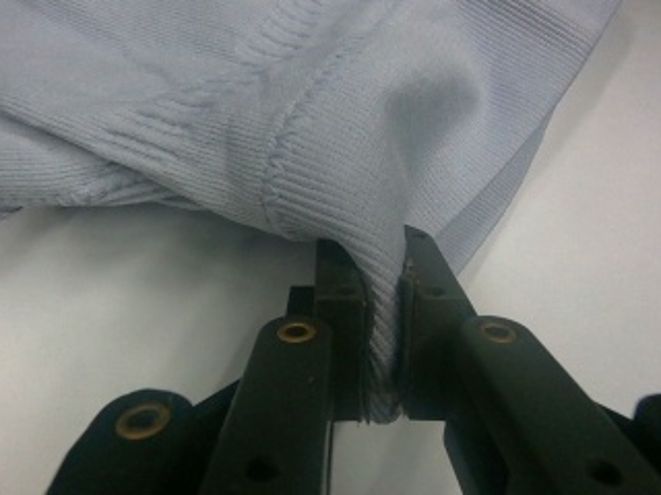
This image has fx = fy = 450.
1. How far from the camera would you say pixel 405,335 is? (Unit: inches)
About 3.2in from the camera.
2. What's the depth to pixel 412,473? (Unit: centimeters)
Pixel 412,473 sits about 11.3cm away.
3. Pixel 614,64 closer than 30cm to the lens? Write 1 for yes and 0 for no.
1
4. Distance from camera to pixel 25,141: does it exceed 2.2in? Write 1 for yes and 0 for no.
1
